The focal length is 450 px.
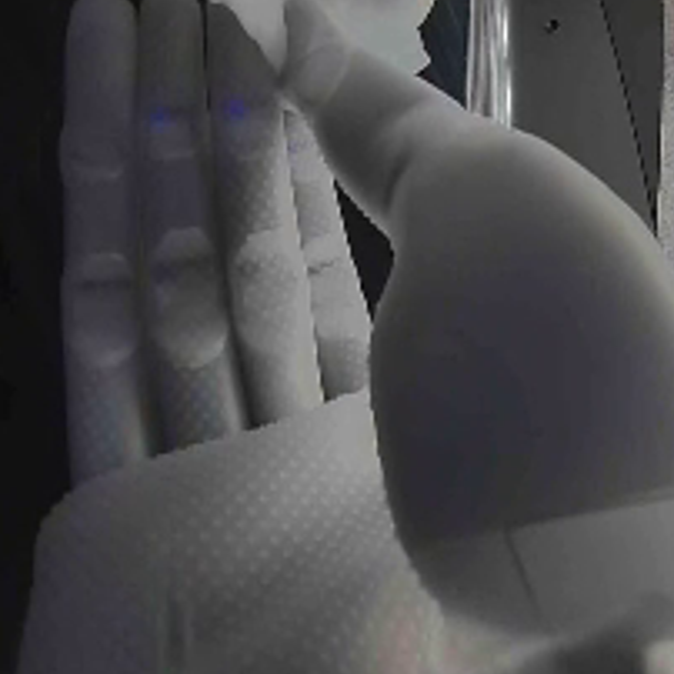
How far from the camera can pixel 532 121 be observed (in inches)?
61.87

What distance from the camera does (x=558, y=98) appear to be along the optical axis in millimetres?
1533

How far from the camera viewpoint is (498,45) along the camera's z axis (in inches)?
67.22

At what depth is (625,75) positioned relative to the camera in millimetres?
1369

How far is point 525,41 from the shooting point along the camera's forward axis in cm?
171.3

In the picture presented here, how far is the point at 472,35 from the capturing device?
1759 millimetres

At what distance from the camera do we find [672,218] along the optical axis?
406mm

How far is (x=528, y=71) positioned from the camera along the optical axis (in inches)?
65.04
